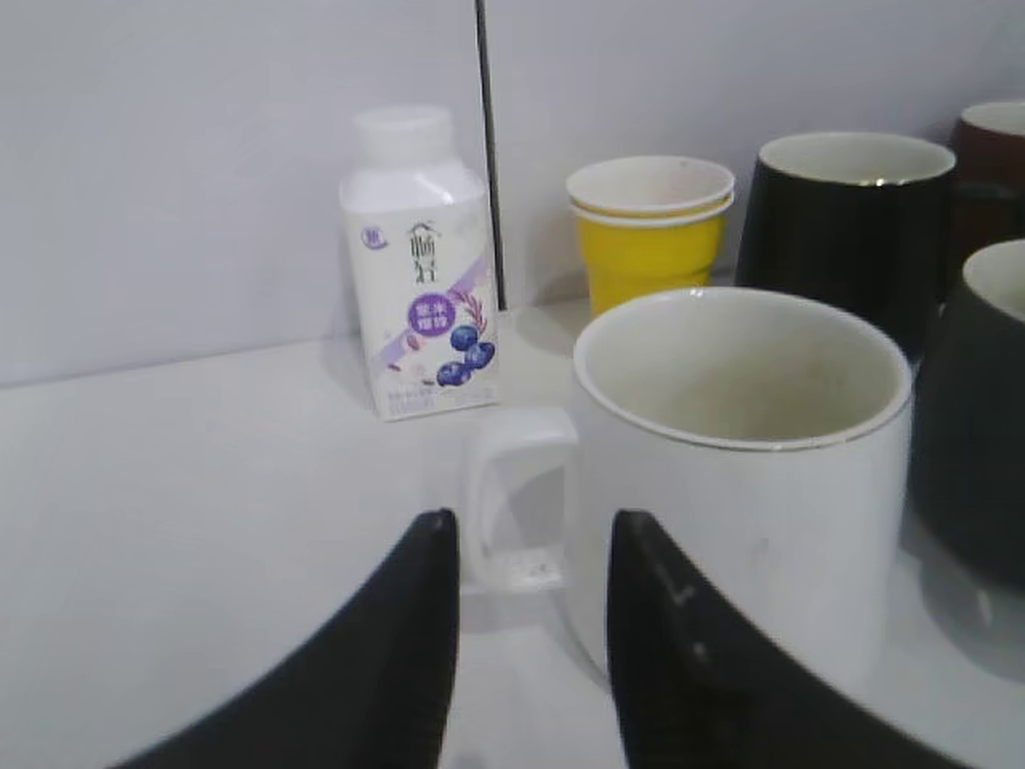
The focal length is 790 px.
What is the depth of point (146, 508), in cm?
29.4
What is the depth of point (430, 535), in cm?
10.6
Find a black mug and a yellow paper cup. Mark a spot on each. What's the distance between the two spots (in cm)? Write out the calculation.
Black mug: pixel (844, 231), depth: about 32.8 cm
Yellow paper cup: pixel (635, 257), depth: about 32.7 cm
Offset in the image plane: about 8.7 cm
Depth offset = 32.8 - 32.7 = 0.1 cm
Total distance = sqrt(offset in the image plane^2 + depth offset^2) = sqrt(8.7^2 + 0.1^2) = 8.7 cm
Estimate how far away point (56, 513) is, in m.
0.294
